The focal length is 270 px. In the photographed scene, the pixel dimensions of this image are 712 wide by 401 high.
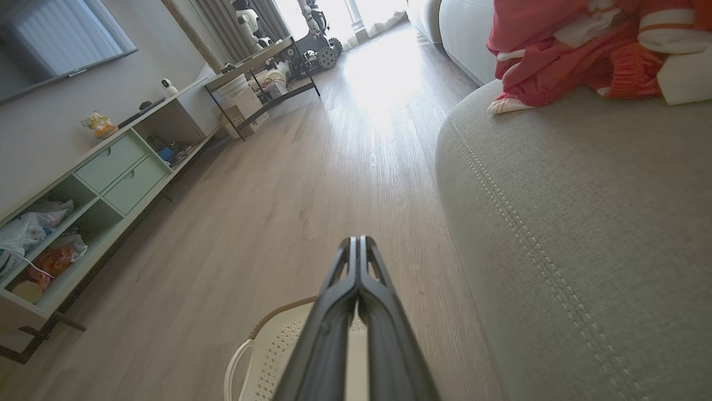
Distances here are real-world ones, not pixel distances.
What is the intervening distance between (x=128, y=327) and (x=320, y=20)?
314.4 centimetres

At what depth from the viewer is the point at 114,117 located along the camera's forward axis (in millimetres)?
1853

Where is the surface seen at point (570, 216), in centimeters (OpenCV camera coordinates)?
(16.0, 1.2, 20.3)

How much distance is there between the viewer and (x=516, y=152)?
27.5 centimetres

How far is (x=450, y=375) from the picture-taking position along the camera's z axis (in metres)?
0.464

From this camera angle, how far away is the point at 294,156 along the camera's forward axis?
153.8 centimetres

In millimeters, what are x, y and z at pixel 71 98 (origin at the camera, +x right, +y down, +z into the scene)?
(-1743, -632, 1632)

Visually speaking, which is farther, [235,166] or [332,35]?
[332,35]

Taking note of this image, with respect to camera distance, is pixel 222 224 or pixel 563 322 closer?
pixel 563 322

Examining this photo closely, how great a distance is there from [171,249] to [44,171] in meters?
0.860

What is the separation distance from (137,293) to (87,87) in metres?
1.504

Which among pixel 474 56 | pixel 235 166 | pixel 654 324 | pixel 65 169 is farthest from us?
pixel 235 166

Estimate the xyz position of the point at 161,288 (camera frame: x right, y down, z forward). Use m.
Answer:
(-0.789, 0.355, 1.114)

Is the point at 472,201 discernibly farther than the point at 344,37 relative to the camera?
No

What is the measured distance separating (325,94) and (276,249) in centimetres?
169.3

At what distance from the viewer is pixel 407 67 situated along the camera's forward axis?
1.848m

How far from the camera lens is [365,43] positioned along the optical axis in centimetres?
330.1

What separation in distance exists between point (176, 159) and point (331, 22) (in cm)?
257.0

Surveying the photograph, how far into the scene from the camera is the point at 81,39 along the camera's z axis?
1.737 meters

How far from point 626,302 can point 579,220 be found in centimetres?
6.1

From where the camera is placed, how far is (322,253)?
2.746 ft

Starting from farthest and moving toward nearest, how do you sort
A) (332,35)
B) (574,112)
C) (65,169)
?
(332,35)
(65,169)
(574,112)

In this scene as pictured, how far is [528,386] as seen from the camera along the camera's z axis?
8.56 inches
